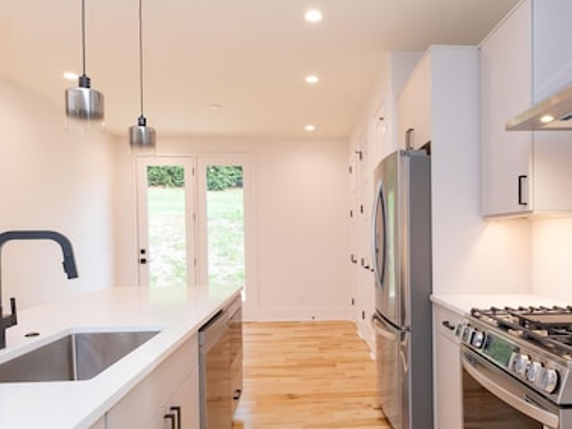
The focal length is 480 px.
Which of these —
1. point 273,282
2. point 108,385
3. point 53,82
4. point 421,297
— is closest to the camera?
point 108,385

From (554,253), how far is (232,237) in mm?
5066

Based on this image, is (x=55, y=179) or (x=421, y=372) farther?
(x=55, y=179)

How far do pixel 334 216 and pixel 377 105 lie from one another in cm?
266

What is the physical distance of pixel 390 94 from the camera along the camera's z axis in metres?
3.80

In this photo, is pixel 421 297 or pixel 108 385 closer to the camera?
pixel 108 385

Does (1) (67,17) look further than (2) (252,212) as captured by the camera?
No

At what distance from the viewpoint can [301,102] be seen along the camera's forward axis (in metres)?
5.19

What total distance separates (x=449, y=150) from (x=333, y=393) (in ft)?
6.67

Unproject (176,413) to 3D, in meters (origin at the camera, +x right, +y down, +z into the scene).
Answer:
(-0.37, 0.68, 1.62)

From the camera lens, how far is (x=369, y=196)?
185 inches

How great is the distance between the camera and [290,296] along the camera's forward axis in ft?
22.5

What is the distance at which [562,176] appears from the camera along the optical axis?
2.06 m

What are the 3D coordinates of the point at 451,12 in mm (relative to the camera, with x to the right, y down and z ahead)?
(1085, -1306, 3137)

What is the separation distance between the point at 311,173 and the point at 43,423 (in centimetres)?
619

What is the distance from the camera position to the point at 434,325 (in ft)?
8.54

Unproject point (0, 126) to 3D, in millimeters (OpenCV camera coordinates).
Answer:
(-2495, -758, 4567)

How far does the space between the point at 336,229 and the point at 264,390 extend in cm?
350

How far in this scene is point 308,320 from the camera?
6.72 metres

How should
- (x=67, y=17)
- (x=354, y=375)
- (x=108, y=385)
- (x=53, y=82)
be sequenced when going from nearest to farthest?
(x=108, y=385), (x=67, y=17), (x=354, y=375), (x=53, y=82)

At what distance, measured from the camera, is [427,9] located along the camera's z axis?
3101 mm

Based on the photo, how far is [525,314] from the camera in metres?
1.78

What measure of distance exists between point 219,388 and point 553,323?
4.95 ft
